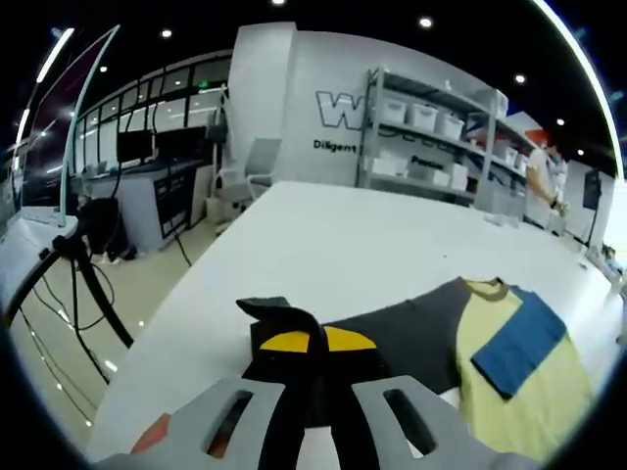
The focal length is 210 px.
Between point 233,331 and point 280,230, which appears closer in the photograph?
point 233,331

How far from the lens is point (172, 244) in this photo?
1693 mm

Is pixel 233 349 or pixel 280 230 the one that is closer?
pixel 233 349

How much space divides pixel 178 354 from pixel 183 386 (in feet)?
0.13

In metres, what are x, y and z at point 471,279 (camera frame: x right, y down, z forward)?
(0.304, 0.090, 0.322)

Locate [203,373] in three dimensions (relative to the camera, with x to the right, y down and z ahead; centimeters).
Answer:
(-10.9, 13.3, 14.2)

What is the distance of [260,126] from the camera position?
6.608ft

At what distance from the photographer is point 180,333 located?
177 mm

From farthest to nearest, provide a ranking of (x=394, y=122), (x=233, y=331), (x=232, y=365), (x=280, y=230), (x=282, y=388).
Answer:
(x=394, y=122)
(x=280, y=230)
(x=233, y=331)
(x=232, y=365)
(x=282, y=388)

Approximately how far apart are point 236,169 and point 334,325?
234.0 cm

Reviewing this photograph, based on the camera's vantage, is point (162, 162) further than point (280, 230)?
Yes

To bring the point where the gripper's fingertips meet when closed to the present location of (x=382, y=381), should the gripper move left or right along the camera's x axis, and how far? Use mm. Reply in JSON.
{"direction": "right", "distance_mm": 25}

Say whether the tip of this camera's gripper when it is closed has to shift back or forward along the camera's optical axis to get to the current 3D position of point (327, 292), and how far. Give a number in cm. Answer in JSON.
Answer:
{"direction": "forward", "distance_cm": 15.5}

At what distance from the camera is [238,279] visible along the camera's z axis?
0.28 m

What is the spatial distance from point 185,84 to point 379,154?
3260 millimetres

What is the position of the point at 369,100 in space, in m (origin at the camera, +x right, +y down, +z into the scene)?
(0.623, -1.602, 2.075)

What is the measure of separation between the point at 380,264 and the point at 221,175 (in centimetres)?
225.3

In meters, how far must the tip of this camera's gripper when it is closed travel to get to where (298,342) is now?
0.04

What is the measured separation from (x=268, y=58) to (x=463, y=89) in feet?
8.84

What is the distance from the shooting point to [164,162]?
1724mm

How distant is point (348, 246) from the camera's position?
1.340 ft

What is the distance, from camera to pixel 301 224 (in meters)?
0.49

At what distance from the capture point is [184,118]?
8.081 ft

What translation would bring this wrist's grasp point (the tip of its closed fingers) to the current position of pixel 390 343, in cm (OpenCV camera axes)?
(8.4, 7.2, 7.7)

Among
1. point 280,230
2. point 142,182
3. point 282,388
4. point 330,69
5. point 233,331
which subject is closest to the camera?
point 282,388

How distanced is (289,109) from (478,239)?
2405 millimetres

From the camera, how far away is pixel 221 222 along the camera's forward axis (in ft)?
7.12
